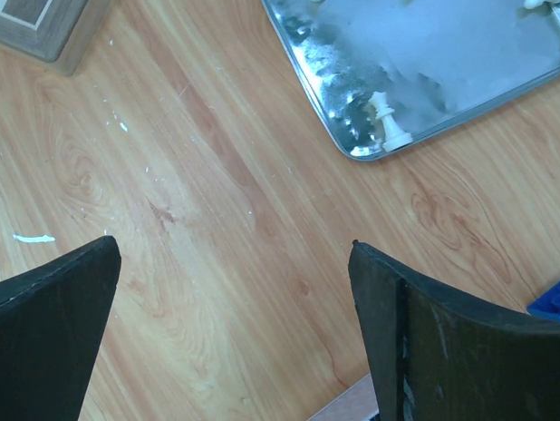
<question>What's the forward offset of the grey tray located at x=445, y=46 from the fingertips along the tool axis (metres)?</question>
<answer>0.179 metres.</answer>
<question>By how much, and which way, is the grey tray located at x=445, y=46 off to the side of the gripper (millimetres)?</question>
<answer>Just about 146 millimetres to the right.</answer>
